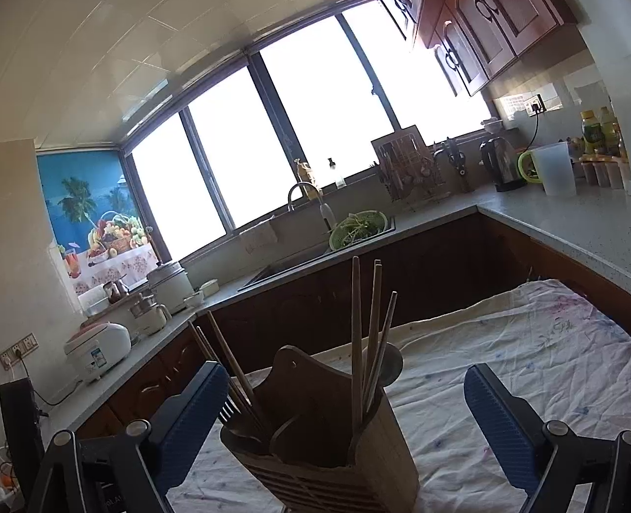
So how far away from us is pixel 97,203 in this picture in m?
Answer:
1.81
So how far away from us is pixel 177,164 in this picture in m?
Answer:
2.14
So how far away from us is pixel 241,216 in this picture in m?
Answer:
2.15
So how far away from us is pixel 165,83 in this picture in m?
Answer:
1.75
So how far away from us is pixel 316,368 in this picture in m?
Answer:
0.24
